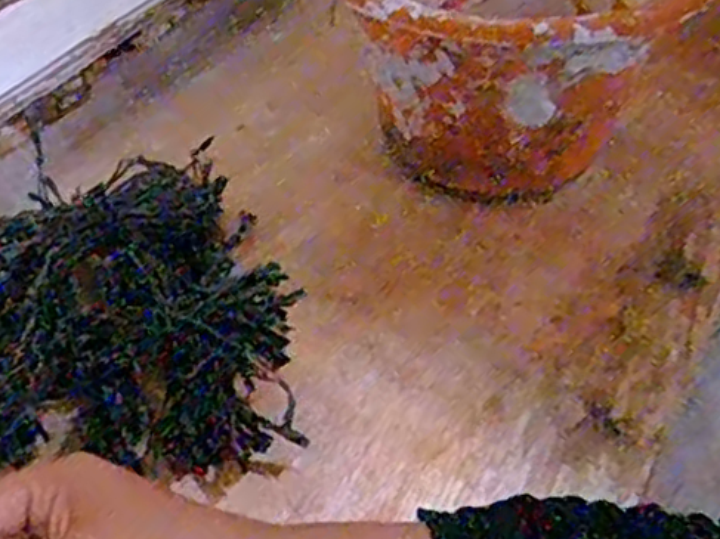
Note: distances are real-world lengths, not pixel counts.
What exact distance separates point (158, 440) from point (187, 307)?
0.07 metres

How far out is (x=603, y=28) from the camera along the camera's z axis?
45.2 cm

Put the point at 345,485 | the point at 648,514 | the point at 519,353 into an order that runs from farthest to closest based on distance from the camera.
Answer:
the point at 519,353 > the point at 345,485 > the point at 648,514

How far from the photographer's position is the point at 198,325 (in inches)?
18.17

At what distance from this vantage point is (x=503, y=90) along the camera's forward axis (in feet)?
1.62

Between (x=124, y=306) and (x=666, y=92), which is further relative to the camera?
(x=666, y=92)

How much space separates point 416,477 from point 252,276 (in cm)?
13.1

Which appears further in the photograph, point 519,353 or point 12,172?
point 12,172

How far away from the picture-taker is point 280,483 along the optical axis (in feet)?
1.46

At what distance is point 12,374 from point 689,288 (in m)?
0.39

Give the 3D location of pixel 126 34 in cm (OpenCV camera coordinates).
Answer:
(-18.0, -18.0, 65.4)

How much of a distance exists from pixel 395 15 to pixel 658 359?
241mm

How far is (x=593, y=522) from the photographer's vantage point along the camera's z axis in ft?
1.29

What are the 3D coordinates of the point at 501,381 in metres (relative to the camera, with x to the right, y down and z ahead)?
(0.077, 0.060, 0.490)

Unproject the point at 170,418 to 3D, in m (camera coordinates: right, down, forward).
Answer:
(-0.097, 0.076, 0.455)

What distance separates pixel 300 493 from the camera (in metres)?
0.44

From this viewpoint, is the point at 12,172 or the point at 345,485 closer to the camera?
the point at 345,485

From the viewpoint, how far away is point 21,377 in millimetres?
451

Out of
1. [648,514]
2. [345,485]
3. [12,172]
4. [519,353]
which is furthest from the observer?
[12,172]

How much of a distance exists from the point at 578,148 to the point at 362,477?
0.24 metres

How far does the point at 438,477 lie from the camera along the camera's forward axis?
0.45 meters

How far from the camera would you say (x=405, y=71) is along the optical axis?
0.52 metres

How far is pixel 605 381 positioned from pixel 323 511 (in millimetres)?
169
